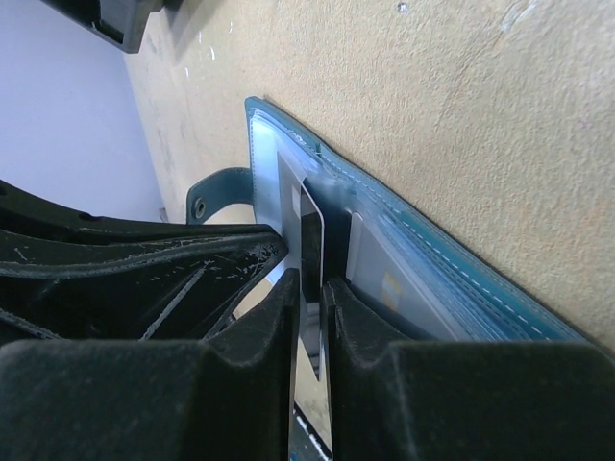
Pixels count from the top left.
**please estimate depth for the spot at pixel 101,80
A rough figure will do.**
61 centimeters

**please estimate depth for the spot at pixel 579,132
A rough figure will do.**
6 centimeters

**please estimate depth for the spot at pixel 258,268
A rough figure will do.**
17 centimeters

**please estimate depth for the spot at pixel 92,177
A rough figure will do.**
64 centimeters

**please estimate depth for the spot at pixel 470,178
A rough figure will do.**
8 centimeters

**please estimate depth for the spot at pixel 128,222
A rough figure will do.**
16 centimeters

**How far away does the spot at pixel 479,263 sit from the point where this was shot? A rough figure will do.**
8 centimeters

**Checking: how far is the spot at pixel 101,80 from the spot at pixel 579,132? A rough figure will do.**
71 centimeters

